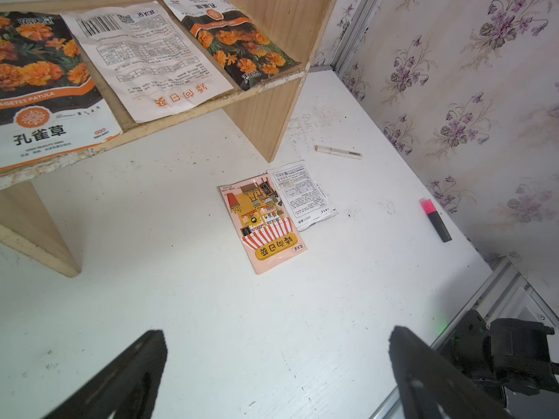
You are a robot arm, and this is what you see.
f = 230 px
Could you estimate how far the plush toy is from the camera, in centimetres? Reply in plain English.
I can't answer that: there isn't a plush toy in the photo.
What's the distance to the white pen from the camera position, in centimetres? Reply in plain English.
Approximately 60.0 centimetres.
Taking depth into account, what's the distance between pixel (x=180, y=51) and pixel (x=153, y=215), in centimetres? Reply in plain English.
Approximately 24.6 centimetres.
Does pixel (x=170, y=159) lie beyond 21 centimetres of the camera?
yes
